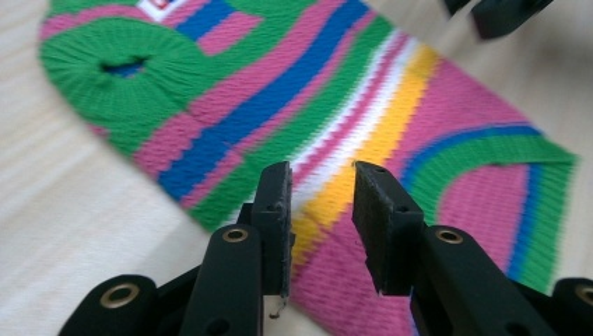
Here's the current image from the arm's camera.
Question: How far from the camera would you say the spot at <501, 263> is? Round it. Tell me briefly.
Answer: The z-distance from the camera to the spot at <501, 263> is 14 cm.

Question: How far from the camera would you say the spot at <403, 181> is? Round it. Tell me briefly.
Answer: The z-distance from the camera to the spot at <403, 181> is 15 cm.

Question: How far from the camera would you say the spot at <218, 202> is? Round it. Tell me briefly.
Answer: The z-distance from the camera to the spot at <218, 202> is 13 cm.

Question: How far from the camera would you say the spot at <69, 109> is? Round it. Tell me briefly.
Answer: The z-distance from the camera to the spot at <69, 109> is 13 cm.

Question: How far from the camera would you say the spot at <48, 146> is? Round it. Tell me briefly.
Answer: The z-distance from the camera to the spot at <48, 146> is 13 cm.

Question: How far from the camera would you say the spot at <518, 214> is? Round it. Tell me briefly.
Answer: The z-distance from the camera to the spot at <518, 214> is 15 cm.

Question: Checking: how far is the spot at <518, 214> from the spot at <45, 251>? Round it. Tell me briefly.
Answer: From the spot at <518, 214> to the spot at <45, 251> it is 21 cm.

